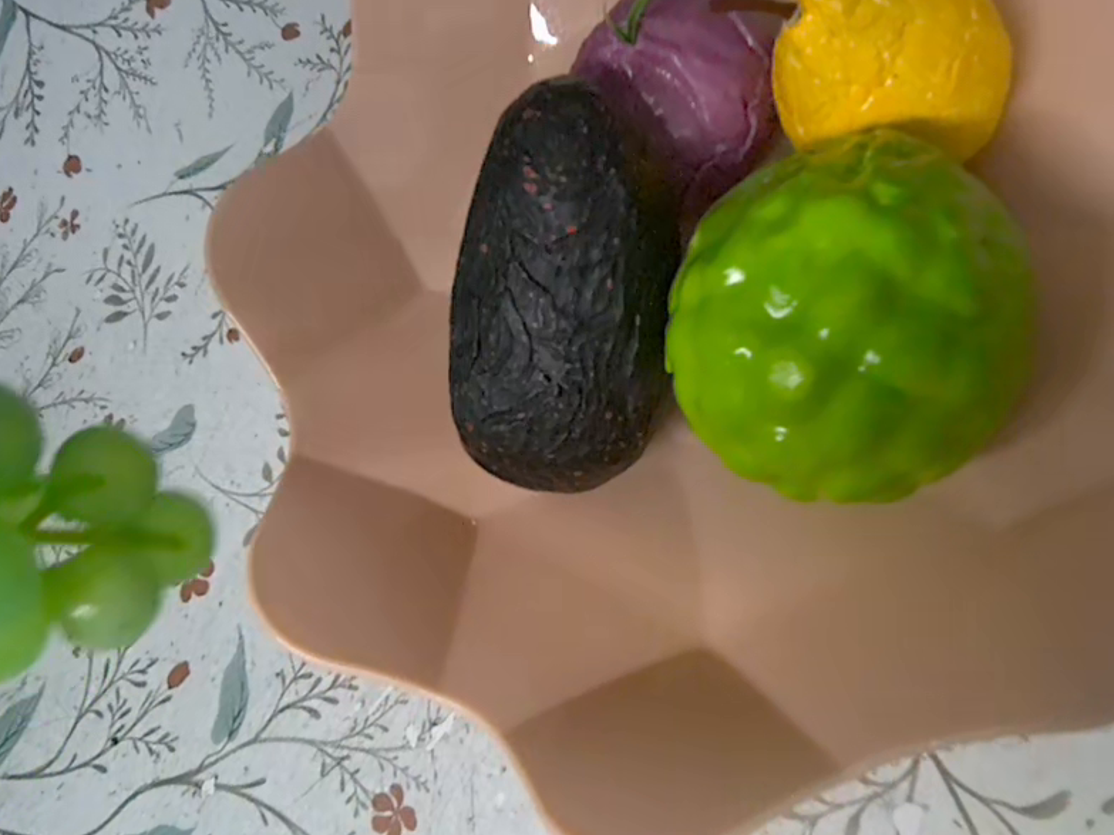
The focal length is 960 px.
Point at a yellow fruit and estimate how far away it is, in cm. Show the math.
Pixel: (889, 56)
Edge pixels: (779, 39), (1012, 54)
Size in pixels = sqrt((1012 - 779)^2 + (54 - 39)^2) = 233 px
True size ≈ 5.1 cm
Depth = focal length * true size / size in pixels = 960 * 5.1 / 233 = 21.0 cm
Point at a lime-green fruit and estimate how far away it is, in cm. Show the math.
Pixel: (851, 322)
Edge pixels: (683, 411), (1021, 234)
Size in pixels = sqrt((1021 - 683)^2 + (411 - 234)^2) = 382 px
True size ≈ 7.1 cm
Depth = focal length * true size / size in pixels = 960 * 7.1 / 382 = 17.8 cm
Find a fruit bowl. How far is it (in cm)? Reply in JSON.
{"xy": [699, 642], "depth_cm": 21.6}
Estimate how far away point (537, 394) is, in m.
0.209
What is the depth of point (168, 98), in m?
0.380
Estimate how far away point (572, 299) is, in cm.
20.5
